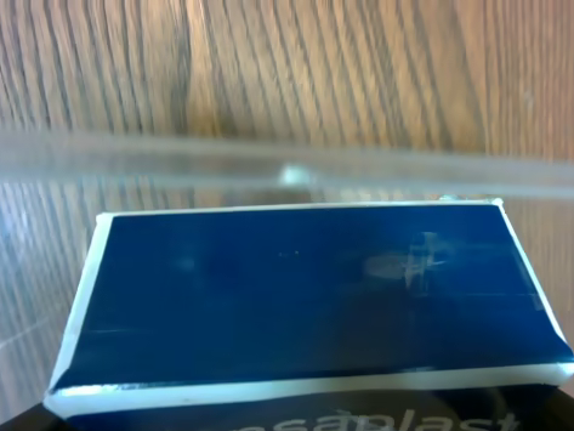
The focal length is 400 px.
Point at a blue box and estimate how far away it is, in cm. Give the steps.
Position in the image: (328, 319)
Opposite edges: (66, 329), (554, 316)
Size in pixels = sqrt((554 - 66)^2 + (329 - 316)^2) = 488 px
Actual size ≈ 7.6 cm
Depth = focal length * actual size / size in pixels = 400 * 7.6 / 488 = 6.2 cm
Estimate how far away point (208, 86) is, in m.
0.14
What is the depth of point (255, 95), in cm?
14.7
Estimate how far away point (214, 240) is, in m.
0.07
